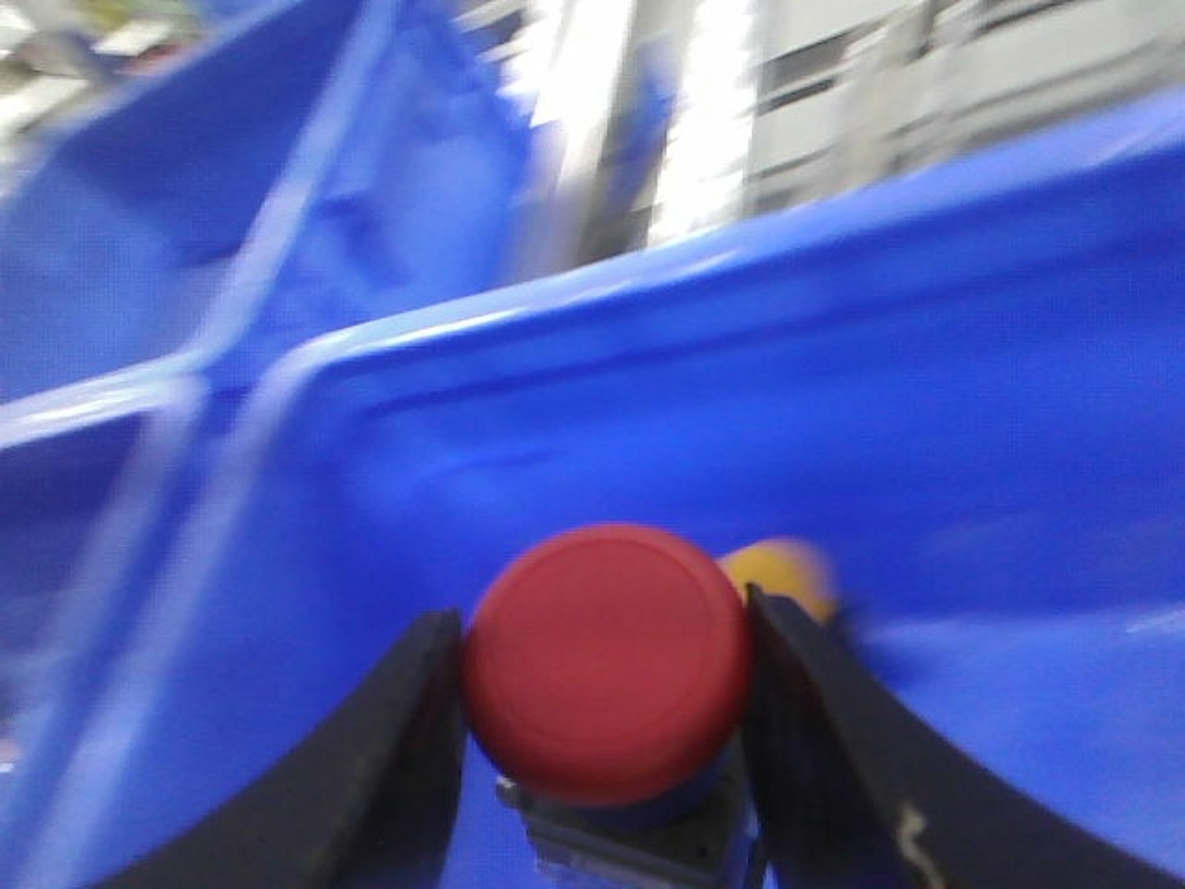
<question>Would the part of the blue crate at (919, 375) survive a crop that discards the left half of the image?</question>
<answer>yes</answer>
<question>If the picture stays fixed, which way must the frame move to put the blue crate at (919, 375) in the centre, right or left?</question>
<answer>right</answer>
